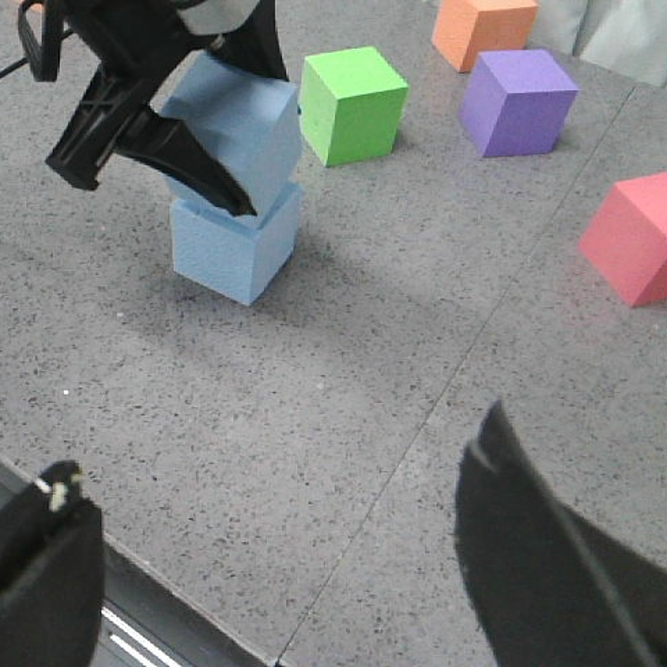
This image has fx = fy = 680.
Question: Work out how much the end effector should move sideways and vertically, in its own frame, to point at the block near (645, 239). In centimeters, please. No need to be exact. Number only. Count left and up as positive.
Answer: [-24, -4]

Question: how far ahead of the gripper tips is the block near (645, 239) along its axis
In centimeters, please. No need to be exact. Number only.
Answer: 34

